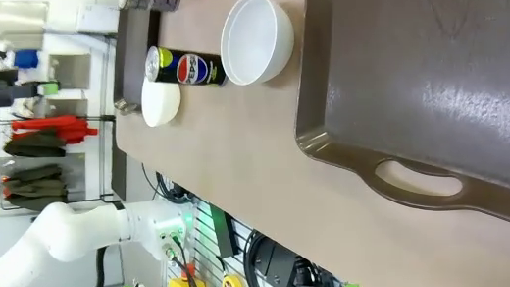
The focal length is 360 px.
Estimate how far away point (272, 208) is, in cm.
46.2
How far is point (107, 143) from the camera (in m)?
4.39
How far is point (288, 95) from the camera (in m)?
0.42
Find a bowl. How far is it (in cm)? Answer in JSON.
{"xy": [257, 35], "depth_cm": 44.3}
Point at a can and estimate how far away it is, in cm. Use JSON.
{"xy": [175, 66], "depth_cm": 47.2}
